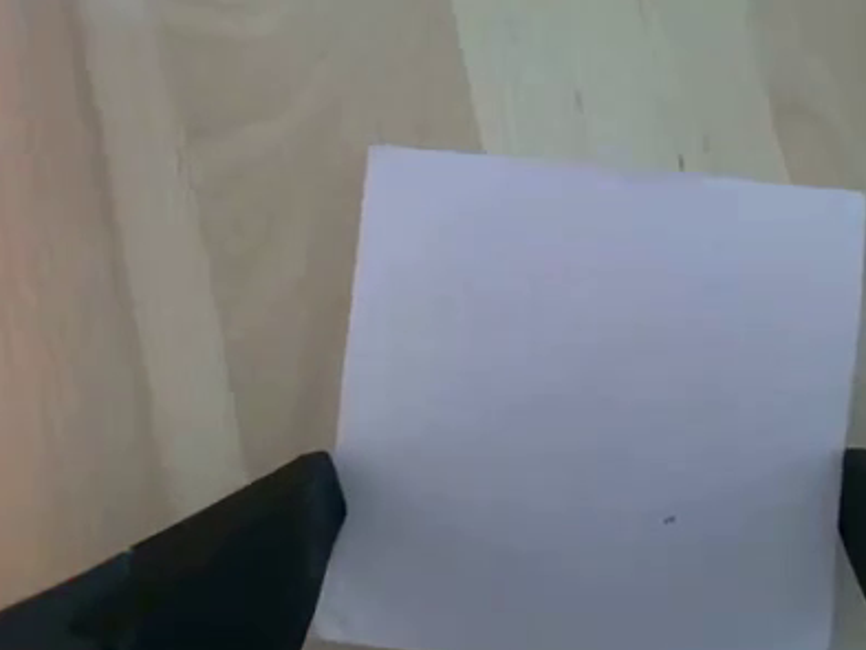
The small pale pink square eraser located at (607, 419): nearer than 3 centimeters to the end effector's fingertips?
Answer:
yes
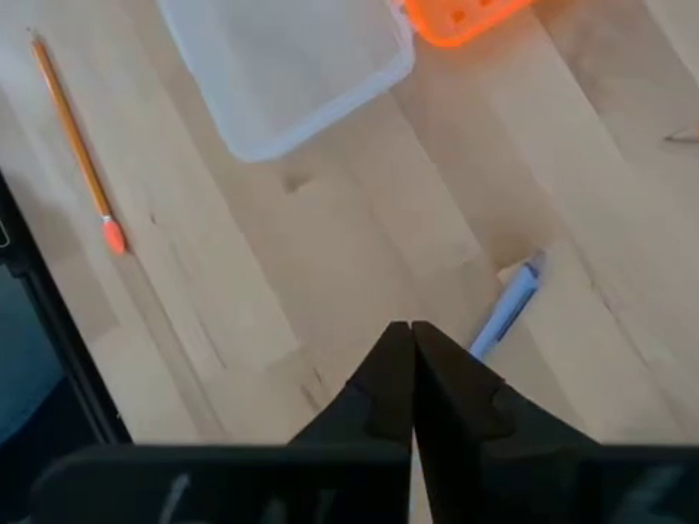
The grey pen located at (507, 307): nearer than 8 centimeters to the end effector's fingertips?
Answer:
no
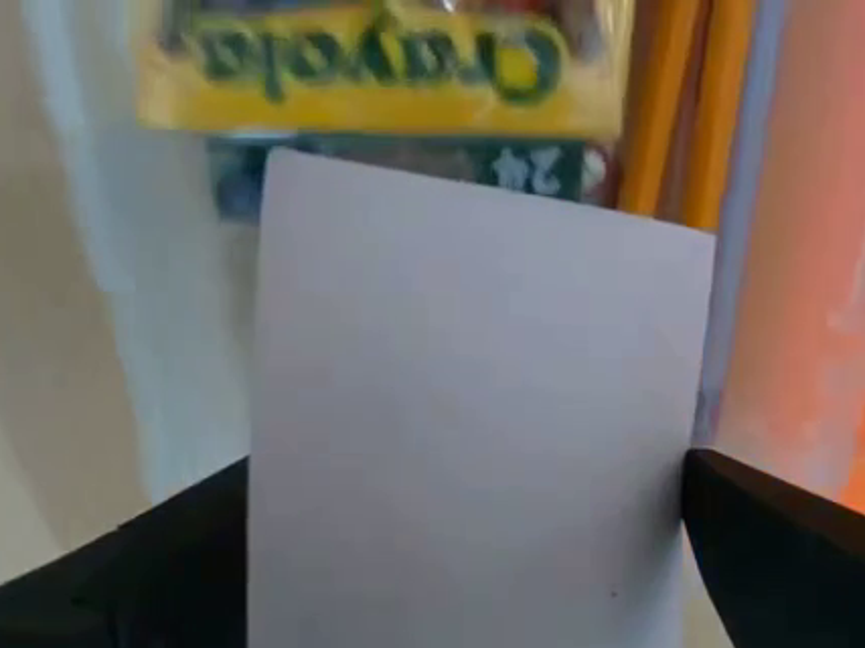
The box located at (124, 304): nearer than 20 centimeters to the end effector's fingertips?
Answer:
yes
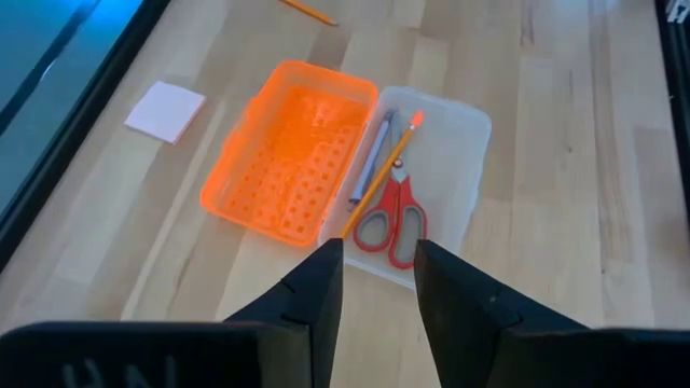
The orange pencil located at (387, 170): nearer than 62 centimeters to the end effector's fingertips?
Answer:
yes
